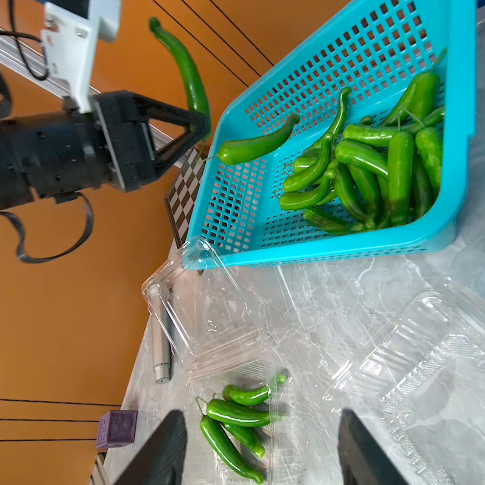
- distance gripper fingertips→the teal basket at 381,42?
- Approx. 0.373 meters
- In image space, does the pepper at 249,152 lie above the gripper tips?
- Yes
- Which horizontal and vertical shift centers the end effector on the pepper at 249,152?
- 0.012 meters left / 0.044 meters up
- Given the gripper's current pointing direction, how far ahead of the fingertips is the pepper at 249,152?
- Approx. 0.238 meters
